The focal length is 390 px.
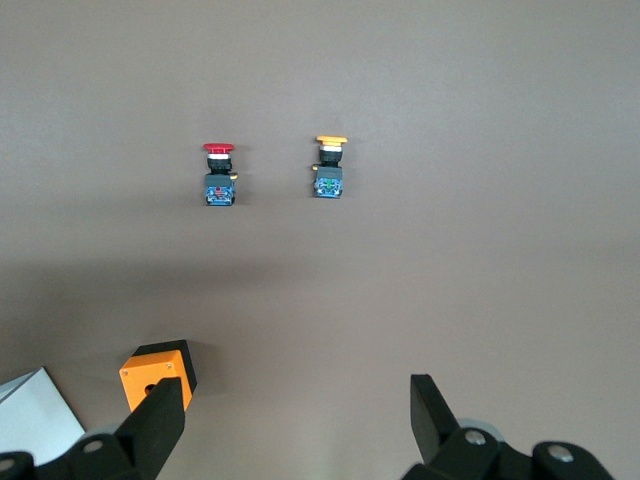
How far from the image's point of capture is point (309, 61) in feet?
1.584

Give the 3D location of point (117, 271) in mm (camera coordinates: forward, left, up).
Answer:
(531, 283, -41)

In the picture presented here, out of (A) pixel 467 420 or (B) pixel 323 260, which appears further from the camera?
(A) pixel 467 420

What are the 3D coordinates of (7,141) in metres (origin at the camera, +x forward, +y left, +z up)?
(0.484, 0.398, 0.126)

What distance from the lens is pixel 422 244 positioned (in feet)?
1.793

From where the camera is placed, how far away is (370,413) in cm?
60.6

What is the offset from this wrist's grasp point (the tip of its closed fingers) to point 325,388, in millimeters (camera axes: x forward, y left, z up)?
(428, -16, -165)

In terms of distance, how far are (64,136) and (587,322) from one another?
786mm

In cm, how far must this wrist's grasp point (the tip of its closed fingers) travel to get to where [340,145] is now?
36.9

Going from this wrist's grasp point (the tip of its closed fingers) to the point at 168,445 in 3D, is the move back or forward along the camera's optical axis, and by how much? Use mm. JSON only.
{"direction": "back", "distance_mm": 30}

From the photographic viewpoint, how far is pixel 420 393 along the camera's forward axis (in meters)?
0.136

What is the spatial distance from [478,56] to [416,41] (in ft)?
0.273

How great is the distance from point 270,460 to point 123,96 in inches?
22.63

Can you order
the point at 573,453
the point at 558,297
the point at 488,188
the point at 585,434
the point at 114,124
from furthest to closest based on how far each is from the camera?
the point at 585,434 > the point at 558,297 > the point at 488,188 > the point at 114,124 > the point at 573,453

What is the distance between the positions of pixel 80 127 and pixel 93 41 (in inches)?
4.11

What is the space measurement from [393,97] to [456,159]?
11.9 cm

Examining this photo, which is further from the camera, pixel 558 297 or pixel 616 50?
pixel 558 297

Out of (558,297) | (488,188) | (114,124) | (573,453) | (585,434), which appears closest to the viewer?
(573,453)

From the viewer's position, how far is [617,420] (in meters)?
0.634

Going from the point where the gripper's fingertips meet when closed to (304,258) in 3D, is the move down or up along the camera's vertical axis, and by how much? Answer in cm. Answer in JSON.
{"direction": "up", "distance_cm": 3.6}

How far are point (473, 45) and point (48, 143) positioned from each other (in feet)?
1.822

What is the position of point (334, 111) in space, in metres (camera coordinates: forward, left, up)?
(0.498, -0.016, 0.168)

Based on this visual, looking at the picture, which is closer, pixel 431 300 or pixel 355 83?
pixel 355 83

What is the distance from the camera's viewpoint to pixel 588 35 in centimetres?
49.3

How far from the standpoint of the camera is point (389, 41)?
0.482 metres

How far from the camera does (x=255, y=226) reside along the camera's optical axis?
52.8 centimetres

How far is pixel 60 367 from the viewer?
1.832 ft
